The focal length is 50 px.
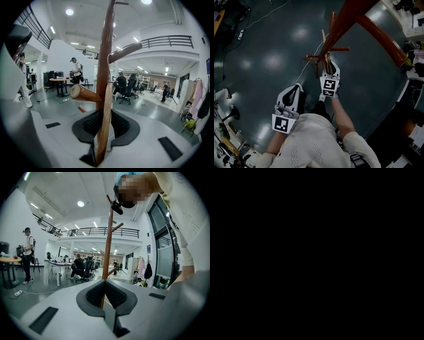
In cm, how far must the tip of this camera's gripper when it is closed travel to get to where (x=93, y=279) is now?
301.2

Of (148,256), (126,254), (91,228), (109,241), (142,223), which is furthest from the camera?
(126,254)

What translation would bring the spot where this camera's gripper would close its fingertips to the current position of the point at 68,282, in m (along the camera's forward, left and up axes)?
(1.754, 1.731, -1.198)

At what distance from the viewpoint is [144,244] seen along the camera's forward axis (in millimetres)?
2863

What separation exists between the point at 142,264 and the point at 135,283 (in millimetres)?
1158

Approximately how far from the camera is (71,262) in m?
1.957

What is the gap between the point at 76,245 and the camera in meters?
4.591

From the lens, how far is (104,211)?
355.7 cm

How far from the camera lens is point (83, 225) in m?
4.560

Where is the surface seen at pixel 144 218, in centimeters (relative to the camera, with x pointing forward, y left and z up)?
(256.8, -297.0, 275.3)

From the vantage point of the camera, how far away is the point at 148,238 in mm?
2448

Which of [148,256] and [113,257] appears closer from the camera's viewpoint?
[148,256]

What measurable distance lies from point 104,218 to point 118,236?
2.492 metres

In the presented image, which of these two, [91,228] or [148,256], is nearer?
[148,256]

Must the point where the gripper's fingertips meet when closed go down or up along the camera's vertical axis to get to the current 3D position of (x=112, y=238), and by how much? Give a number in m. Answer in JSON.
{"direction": "up", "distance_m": 1.348}

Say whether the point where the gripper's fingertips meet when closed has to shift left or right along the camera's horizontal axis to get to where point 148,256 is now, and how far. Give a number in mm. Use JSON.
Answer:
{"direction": "right", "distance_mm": 2019}

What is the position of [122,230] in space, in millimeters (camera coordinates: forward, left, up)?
(3792, -1455, 2118)

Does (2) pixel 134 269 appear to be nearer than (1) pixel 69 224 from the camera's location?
Yes

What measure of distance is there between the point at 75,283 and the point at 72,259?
121.3cm

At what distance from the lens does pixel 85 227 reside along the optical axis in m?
4.541

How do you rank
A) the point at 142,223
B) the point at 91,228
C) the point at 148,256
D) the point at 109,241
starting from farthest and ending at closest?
the point at 91,228 > the point at 142,223 > the point at 148,256 > the point at 109,241

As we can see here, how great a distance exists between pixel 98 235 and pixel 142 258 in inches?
132.02

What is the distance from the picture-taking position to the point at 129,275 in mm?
3693

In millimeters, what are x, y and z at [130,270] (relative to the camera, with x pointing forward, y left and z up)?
(3704, -2053, -1224)

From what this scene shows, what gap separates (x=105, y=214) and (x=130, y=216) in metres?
2.286

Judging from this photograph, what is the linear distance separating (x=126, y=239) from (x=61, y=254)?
6404 millimetres

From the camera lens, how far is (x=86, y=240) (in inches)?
149.32
